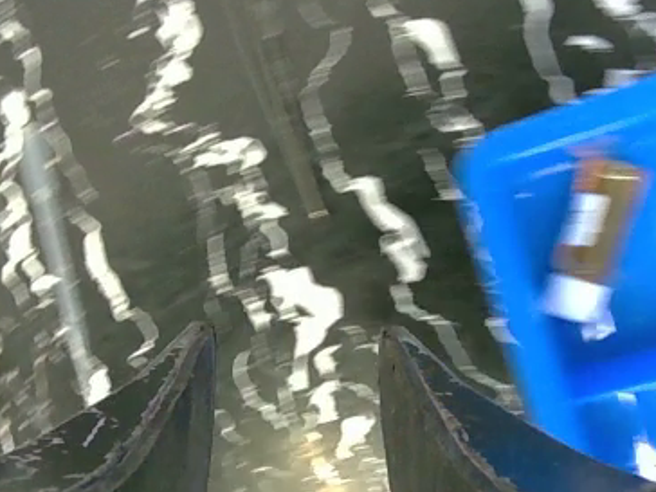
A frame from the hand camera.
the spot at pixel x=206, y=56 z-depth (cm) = 34
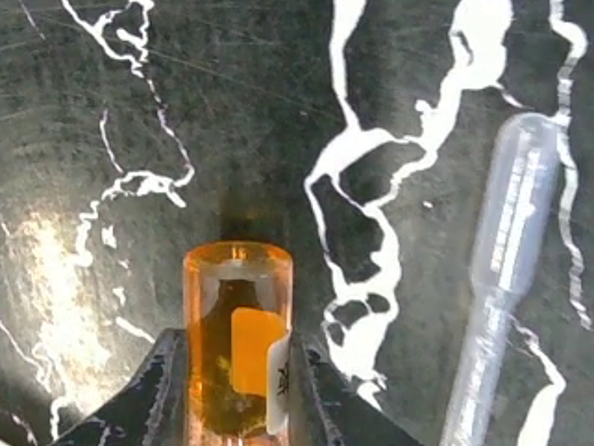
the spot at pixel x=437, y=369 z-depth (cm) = 17
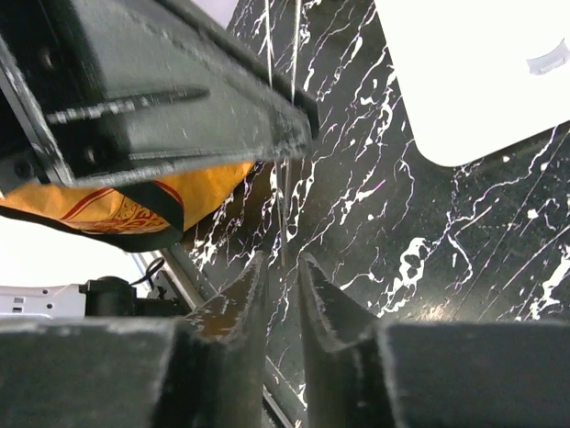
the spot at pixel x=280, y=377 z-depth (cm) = 39
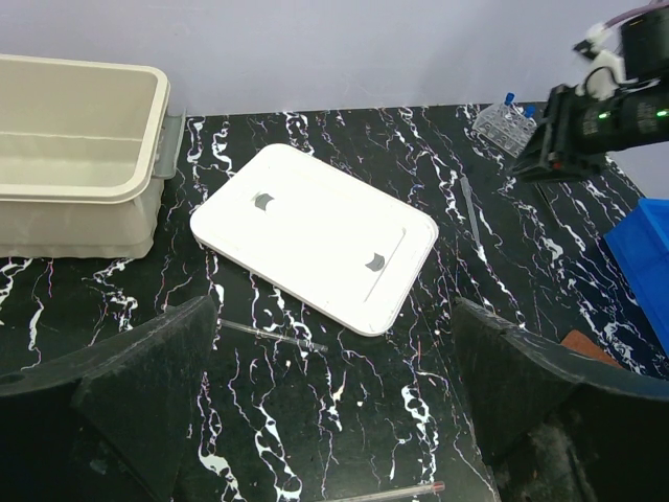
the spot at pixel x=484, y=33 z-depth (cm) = 69
